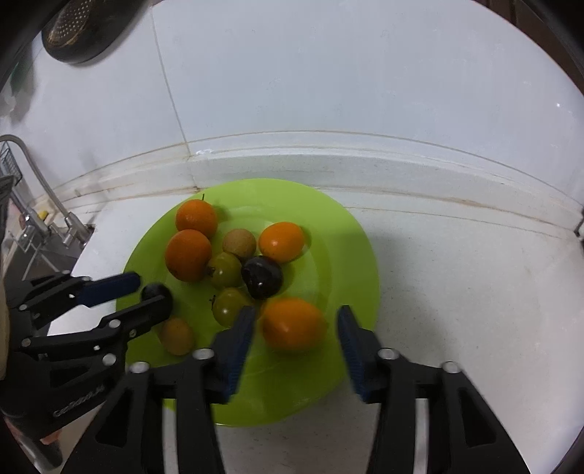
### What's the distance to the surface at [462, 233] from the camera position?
Approximately 19.0 cm.

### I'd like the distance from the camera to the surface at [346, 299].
About 14.6 cm.

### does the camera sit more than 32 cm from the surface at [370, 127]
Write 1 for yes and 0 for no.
0

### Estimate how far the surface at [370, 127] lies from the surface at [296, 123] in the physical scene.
roughly 7.3 cm

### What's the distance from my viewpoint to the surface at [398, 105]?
16.4 cm or so.

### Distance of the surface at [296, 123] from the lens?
19.8 cm from the camera.

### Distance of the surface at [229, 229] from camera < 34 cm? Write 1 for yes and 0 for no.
1

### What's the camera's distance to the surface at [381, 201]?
Depth: 22.4 cm.

